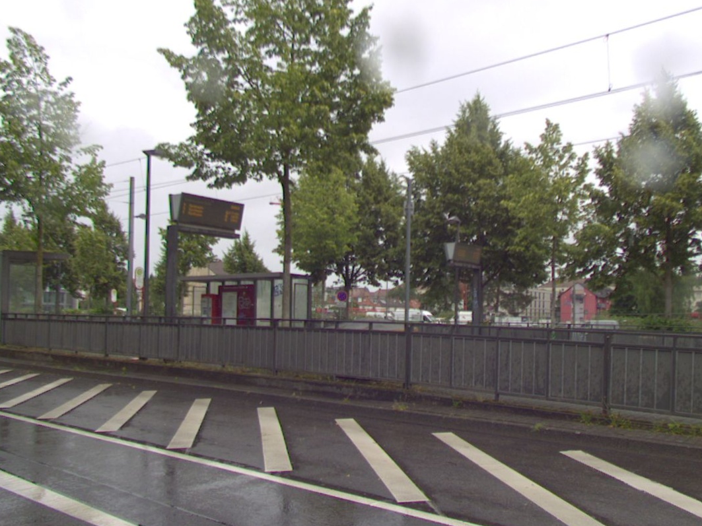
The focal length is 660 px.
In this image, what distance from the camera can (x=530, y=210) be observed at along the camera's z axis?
19.9 m

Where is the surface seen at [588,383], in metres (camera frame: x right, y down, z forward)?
(2.77, 1.38, 7.58)

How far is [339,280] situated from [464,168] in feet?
51.6

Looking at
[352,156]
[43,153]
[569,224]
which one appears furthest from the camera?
[569,224]

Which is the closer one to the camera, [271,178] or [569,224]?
[271,178]

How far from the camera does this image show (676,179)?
2766cm

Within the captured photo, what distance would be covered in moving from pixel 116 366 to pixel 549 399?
9.77 m

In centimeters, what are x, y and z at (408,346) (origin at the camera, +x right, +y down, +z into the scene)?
(83, 117, 936)

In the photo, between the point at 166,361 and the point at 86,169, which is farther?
the point at 86,169

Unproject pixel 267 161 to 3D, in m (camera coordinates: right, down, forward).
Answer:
(-1.33, -1.59, 10.78)

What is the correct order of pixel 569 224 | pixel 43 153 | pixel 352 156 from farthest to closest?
1. pixel 569 224
2. pixel 43 153
3. pixel 352 156

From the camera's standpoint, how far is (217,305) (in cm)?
3216

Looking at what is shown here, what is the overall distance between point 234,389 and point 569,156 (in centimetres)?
1364

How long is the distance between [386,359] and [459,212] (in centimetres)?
2490

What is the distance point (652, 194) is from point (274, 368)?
23.6 meters

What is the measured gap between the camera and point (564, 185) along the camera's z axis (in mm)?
19409

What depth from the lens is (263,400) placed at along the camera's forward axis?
10.2 meters

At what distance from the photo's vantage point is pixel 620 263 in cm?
2994

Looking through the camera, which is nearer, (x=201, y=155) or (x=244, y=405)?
(x=244, y=405)

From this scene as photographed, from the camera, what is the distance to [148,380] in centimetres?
1271

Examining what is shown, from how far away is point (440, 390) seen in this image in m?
9.30

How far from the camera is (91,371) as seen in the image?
14718mm

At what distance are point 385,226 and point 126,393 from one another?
92.9 ft
